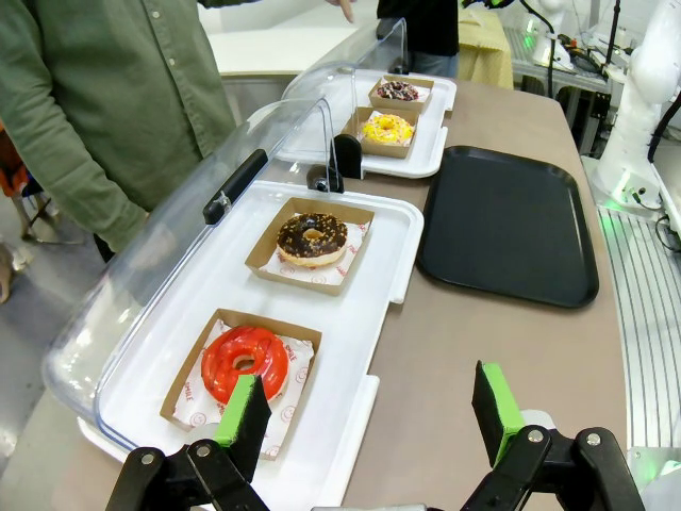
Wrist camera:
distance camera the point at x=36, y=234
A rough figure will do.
~194 cm
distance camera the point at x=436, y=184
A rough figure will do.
~61 cm
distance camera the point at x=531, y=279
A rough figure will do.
~47 cm
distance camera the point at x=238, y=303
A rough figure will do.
~47 cm
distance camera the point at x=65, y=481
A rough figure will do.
~31 cm
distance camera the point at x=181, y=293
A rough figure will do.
~48 cm
